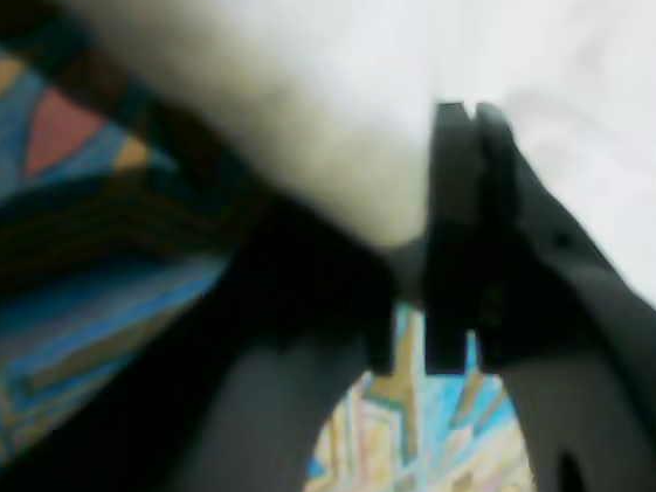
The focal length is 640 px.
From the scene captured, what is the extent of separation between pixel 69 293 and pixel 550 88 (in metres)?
0.102

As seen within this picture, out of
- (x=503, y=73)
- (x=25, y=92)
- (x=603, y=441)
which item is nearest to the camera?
(x=603, y=441)

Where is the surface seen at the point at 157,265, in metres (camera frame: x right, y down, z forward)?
(-0.027, 0.003, 0.111)

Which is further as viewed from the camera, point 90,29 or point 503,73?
point 503,73

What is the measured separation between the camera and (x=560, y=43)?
0.132 m

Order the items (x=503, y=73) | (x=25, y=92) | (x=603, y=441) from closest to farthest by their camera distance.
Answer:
(x=603, y=441) < (x=25, y=92) < (x=503, y=73)

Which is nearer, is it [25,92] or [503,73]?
[25,92]

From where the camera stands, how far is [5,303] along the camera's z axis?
0.331ft

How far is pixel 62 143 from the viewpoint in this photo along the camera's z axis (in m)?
0.096

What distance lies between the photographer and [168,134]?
0.100 m

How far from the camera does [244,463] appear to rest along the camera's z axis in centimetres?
7.3

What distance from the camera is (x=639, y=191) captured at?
17.0 cm

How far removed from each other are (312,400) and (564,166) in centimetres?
9.0

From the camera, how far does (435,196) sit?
0.093m

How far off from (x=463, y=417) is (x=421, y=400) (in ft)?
0.063

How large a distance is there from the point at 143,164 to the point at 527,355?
0.210ft

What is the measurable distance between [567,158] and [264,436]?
0.104m

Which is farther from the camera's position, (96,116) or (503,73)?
(503,73)

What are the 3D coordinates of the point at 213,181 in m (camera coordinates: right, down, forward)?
(-0.018, -0.011, 0.107)

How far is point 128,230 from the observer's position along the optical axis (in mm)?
106

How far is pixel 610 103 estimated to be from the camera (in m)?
0.150

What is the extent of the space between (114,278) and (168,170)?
0.064ft

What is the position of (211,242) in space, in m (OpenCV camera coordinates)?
(-0.019, -0.001, 0.113)
